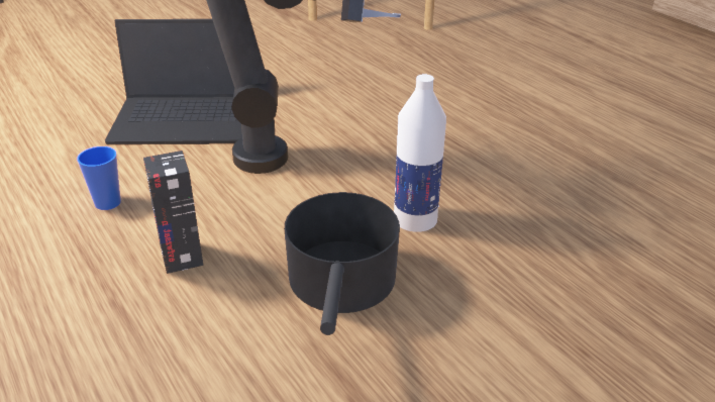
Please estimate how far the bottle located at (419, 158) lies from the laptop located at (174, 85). 81 centimetres.
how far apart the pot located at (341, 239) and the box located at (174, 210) 33 centimetres.
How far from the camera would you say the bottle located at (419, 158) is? 129 centimetres.
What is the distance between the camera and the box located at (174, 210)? 121 centimetres.
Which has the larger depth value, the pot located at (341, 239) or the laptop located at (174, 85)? The laptop.
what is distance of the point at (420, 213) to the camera 137 centimetres.
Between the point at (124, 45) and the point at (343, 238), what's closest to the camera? The point at (343, 238).
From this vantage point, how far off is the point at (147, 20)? 173 centimetres.
